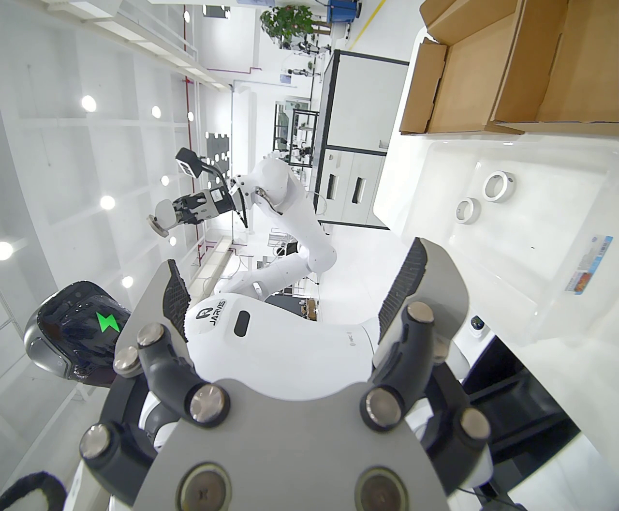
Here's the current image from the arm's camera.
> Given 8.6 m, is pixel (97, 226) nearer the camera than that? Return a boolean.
True
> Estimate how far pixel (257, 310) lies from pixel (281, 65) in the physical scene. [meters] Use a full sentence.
The vector from pixel (281, 65) to pixel (257, 310) has a length of 6.70 m.
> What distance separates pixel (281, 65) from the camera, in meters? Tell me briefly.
The camera's distance to pixel (281, 65) comes out to 5.42 m.
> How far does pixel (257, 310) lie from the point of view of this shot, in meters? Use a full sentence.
Seen from the camera, pixel (257, 310) lies at a depth of 0.50 m.
